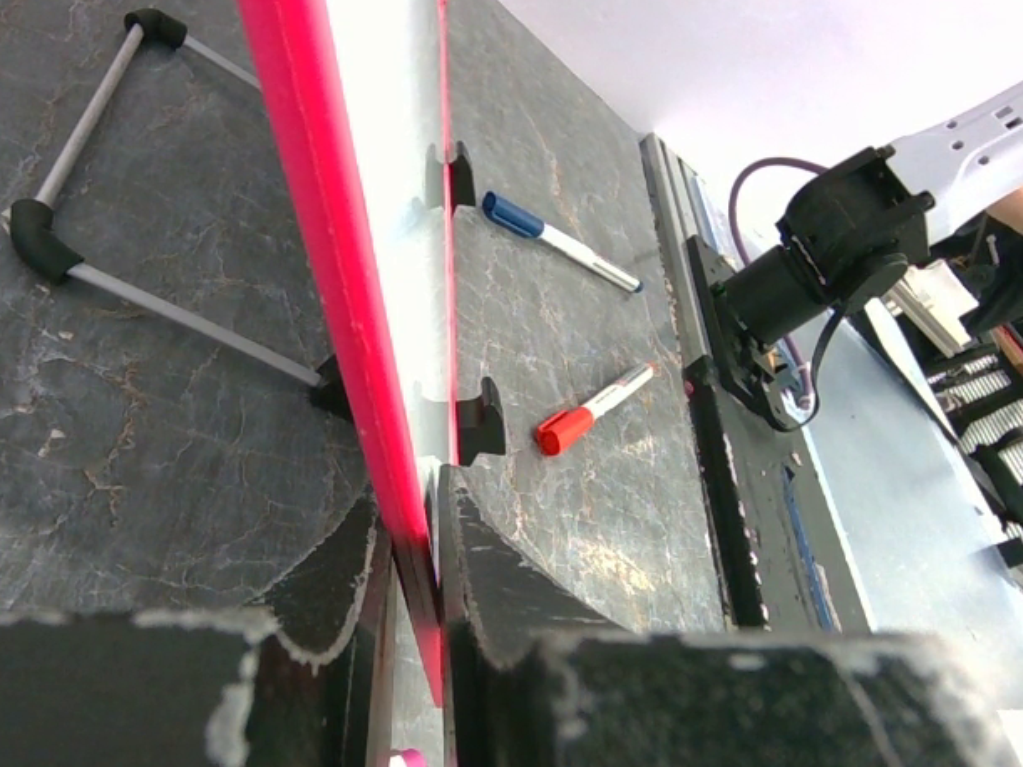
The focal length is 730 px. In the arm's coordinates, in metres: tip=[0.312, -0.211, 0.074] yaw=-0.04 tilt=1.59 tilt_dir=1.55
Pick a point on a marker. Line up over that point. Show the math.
Marker: pixel (508, 215)
Spot straight below the gripper: (266, 604)
Error right in the image ~ 0.108 m
Error up in the image ~ 0.261 m
Image right, in the arm's axes = (cos(yaw), sin(yaw)) = (cos(-0.04), sin(-0.04)) = (0.999, -0.040)
Image up, in the arm's axes = (-sin(yaw), cos(yaw)) = (0.040, 0.999)
Move = error right * image right + error up * image up = 0.108 * (0.999, -0.040) + 0.261 * (0.040, 0.999) = (0.118, 0.256) m
Target = tip + move = (0.312, -0.211) + (0.118, 0.256) = (0.430, 0.045) m
Length of the move = sqrt(0.118**2 + 0.256**2) = 0.282 m
Lined up to begin with (within 0.02 m)? 0.282 >= 0.02, so no
